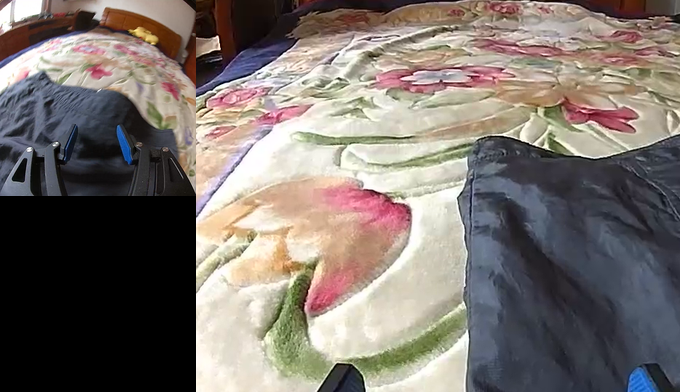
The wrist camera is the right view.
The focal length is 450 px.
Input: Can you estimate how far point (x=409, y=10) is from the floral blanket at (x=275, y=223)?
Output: 1242 millimeters
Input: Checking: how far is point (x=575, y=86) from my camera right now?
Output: 587 millimeters
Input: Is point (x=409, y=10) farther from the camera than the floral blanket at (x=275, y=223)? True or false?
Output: True
